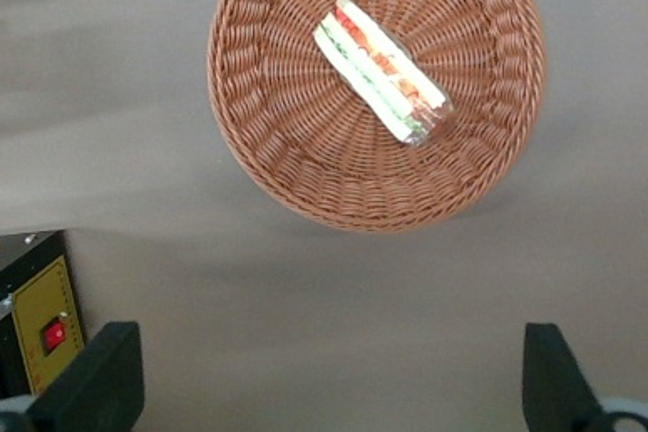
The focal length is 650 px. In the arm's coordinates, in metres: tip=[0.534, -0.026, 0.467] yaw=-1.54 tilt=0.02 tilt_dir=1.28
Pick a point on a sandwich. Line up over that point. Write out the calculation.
Sandwich: at (382, 72)
Spot straight below the gripper: (378, 121)
Gap right in the image ~ 0.003 m
Gap up in the image ~ 0.037 m
Image right, in the arm's axes = (cos(yaw), sin(yaw)) = (cos(-1.54), sin(-1.54)) = (0.031, -1.000)
Image up, in the arm's axes = (-sin(yaw), cos(yaw)) = (1.000, 0.031)
Move = gap right * image right + gap up * image up = 0.003 * (0.031, -1.000) + 0.037 * (1.000, 0.031) = (0.037, -0.002) m
New position = tip + move = (0.534, -0.026) + (0.037, -0.002) = (0.571, -0.028) m
Distance to move = sqrt(0.037**2 + (-0.002)**2) = 0.037 m
Lined up before moving (within 0.02 m)? 0.037 >= 0.02, so no
